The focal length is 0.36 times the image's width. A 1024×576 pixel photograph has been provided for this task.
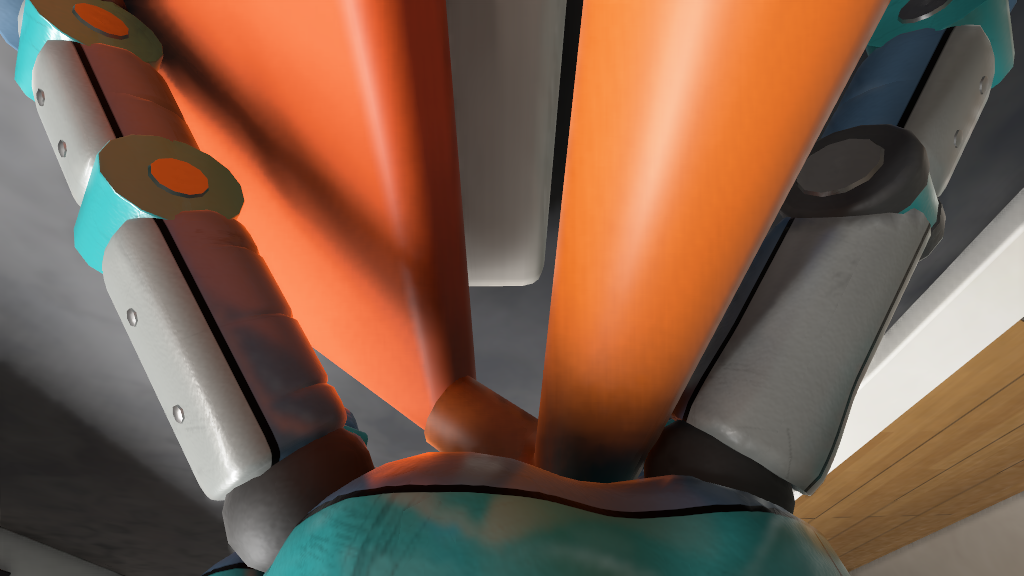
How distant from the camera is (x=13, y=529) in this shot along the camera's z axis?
0.391 m

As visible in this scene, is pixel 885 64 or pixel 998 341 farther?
pixel 998 341

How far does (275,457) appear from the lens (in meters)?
0.042

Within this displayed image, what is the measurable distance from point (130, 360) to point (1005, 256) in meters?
0.440

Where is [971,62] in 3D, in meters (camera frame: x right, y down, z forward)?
(0.057, -0.028, 0.048)

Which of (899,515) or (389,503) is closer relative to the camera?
(389,503)

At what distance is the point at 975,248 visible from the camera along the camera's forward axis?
18.1 centimetres

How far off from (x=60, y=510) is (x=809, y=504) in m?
3.698

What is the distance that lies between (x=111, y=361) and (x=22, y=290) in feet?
0.179

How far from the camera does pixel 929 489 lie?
8.606 feet

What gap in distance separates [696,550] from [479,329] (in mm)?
182

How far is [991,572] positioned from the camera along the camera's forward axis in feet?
9.407

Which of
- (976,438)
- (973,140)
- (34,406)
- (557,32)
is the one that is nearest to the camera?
(557,32)

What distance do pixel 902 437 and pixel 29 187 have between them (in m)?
3.137

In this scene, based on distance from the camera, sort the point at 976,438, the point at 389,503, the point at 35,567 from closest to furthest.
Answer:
the point at 389,503 < the point at 35,567 < the point at 976,438

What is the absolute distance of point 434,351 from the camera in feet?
0.239

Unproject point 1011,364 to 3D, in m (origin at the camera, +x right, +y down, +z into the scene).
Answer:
(2.155, 0.330, 1.698)

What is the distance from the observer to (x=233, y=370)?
0.043 metres

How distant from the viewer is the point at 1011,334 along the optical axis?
1562 millimetres

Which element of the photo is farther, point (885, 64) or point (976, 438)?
point (976, 438)

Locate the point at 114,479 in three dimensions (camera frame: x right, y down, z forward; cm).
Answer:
(-32.5, 15.7, 32.2)

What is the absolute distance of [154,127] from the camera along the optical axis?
0.052 meters

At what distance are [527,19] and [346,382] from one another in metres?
0.220
